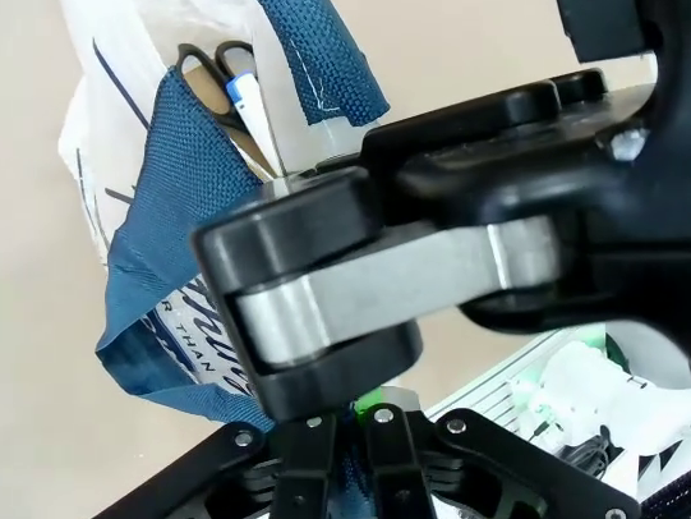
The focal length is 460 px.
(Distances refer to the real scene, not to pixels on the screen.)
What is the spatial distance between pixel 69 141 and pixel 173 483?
12.38 inches

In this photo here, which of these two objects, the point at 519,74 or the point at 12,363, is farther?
the point at 519,74

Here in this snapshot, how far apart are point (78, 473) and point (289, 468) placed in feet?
1.340

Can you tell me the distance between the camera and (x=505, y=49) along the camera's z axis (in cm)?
42.0

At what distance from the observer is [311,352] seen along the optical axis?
0.197 ft

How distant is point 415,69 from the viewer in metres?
0.394

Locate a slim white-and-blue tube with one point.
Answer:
(248, 106)

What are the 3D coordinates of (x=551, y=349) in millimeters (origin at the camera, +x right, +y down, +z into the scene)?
(351, 156, 732)

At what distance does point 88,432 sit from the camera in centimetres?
36.5

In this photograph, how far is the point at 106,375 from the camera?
36.3cm

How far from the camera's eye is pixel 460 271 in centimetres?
6.0

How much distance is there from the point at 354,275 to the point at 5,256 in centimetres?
38.0

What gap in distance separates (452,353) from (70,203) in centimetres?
39.4

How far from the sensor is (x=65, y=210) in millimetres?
323

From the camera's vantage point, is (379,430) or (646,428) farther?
(646,428)

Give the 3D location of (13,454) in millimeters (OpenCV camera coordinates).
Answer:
(-325, 192, 341)

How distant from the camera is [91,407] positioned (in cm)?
36.2

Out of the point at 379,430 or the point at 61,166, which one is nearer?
the point at 379,430
